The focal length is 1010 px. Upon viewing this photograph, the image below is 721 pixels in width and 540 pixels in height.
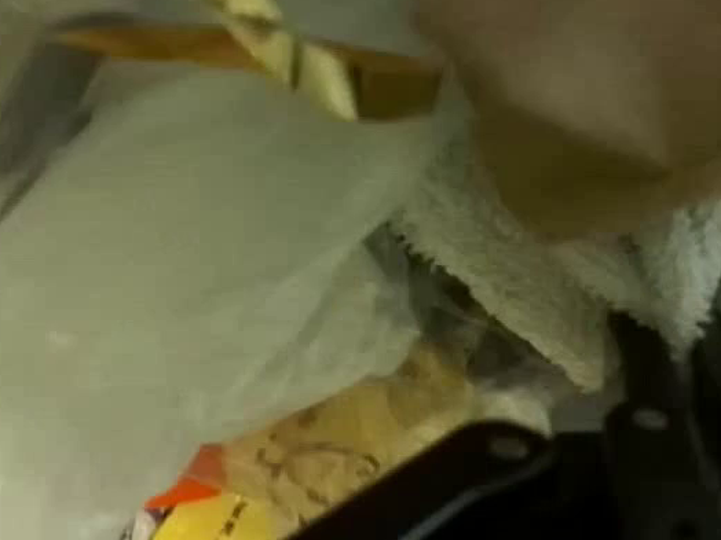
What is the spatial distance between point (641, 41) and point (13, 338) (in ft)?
0.34

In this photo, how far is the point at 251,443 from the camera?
0.23 metres

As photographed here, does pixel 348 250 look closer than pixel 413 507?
No

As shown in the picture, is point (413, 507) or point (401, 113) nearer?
point (413, 507)

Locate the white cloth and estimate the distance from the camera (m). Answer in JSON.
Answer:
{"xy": [548, 298], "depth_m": 0.165}

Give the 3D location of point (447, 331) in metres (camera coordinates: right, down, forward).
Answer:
(0.016, 0.011, 0.180)

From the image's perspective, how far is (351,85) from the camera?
13.9 cm

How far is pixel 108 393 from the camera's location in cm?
15.4

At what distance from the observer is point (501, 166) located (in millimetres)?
154

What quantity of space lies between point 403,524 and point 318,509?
141mm

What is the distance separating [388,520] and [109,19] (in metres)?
0.08

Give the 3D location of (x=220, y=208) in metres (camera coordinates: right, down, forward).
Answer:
(-0.020, -0.009, 0.152)

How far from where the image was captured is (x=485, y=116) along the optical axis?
0.15 m

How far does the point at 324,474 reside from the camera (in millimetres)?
240

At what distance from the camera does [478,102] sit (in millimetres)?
149

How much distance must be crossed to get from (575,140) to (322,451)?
116 mm

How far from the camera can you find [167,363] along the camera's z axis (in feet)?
0.50

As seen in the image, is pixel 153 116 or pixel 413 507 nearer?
pixel 413 507
